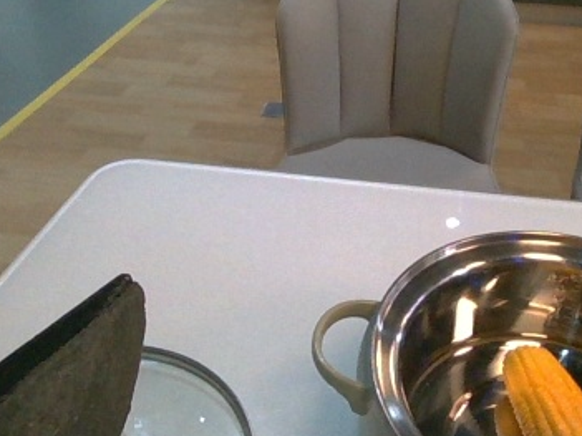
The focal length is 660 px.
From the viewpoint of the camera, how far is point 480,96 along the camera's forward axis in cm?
130.7

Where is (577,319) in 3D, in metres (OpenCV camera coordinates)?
(0.204, 0.072, 0.460)

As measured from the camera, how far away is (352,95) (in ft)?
4.701

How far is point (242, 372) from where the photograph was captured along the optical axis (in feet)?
1.860

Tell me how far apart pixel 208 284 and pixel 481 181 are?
811 millimetres

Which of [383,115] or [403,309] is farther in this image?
[383,115]

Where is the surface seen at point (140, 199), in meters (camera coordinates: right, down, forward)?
(-0.172, -0.022, 0.784)

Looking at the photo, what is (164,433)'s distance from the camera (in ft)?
1.687

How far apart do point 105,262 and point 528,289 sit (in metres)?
0.425

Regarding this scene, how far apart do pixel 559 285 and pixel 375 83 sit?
1025 mm

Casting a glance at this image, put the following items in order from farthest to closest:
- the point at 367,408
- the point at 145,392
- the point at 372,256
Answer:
the point at 372,256, the point at 145,392, the point at 367,408

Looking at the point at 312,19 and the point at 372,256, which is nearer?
the point at 372,256

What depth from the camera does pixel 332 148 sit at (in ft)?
4.733

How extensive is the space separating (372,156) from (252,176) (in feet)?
2.067

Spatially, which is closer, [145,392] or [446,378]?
[446,378]

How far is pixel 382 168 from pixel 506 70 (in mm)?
318

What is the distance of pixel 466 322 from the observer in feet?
1.504

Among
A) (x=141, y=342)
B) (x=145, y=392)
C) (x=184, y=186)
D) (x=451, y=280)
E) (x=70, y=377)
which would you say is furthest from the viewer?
(x=184, y=186)

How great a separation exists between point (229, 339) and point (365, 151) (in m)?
0.888

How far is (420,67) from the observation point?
137.6 centimetres

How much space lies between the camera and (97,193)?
79.4 cm

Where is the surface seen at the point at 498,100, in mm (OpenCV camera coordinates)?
(418, -237, 1291)

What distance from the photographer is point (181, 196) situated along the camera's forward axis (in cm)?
78.9
